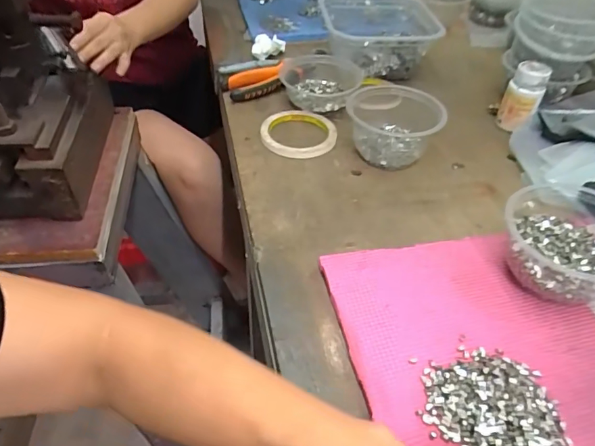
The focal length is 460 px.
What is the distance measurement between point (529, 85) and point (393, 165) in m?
0.208

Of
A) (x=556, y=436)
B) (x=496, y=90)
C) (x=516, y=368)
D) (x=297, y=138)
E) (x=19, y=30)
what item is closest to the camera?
(x=556, y=436)

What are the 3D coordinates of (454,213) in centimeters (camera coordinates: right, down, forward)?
(17.1, -1.1, 50.6)

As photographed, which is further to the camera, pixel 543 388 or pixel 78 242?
pixel 78 242

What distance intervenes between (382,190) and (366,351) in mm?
215

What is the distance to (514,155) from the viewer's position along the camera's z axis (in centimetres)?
58.7

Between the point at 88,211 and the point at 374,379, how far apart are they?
1.265 ft

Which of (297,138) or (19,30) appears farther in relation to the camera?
(297,138)

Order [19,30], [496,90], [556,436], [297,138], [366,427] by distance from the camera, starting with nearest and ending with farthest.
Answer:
[366,427] → [556,436] → [19,30] → [297,138] → [496,90]

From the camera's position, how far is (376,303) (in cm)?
40.2

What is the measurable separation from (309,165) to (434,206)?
15.5 centimetres

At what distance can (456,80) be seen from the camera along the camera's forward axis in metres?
0.746

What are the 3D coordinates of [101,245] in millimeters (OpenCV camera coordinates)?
(-222, 26, 515)

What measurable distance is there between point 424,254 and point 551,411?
16.7 centimetres

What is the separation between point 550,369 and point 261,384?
0.773 ft

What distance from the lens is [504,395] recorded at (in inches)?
13.19

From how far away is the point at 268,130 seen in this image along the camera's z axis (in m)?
0.596

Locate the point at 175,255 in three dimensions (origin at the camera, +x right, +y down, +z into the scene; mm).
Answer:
(-233, 62, 873)

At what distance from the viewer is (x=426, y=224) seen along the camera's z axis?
1.606 feet

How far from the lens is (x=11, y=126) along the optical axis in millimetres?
477

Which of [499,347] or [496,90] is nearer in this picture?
[499,347]

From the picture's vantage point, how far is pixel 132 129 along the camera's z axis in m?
0.689

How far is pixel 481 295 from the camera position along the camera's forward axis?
414 mm
